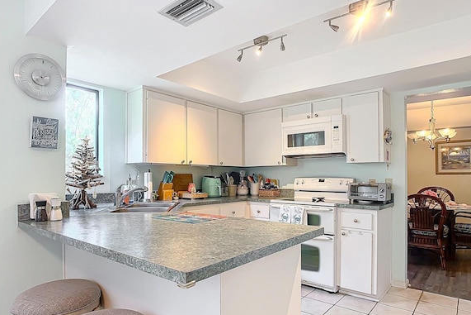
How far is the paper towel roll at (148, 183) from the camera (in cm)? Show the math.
Endpoints: (148, 169), (148, 201)
True size ≈ 33.2 cm
Apparent size = 201 − 169 = 32 px
Focal length ≈ 300 px
Depth = focal length × true size / apparent size = 300 × 33.2 / 32 = 311.2 cm
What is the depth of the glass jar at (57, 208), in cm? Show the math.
Endpoints: (54, 197), (56, 221)
True size ≈ 14.4 cm
Apparent size = √((56 − 54)² + (221 − 197)²) = 24 px
Depth = focal length × true size / apparent size = 300 × 14.4 / 24 = 180.0 cm
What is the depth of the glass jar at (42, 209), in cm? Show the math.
Endpoints: (41, 200), (41, 221)
True size ≈ 13.0 cm
Apparent size = 221 − 200 = 21 px
Depth = focal length × true size / apparent size = 300 × 13.0 / 21 = 185.7 cm
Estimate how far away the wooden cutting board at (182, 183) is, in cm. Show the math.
Endpoints: (172, 182), (193, 182)
True size ≈ 26.2 cm
Apparent size = 193 − 172 = 21 px
Depth = focal length × true size / apparent size = 300 × 26.2 / 21 = 374.3 cm
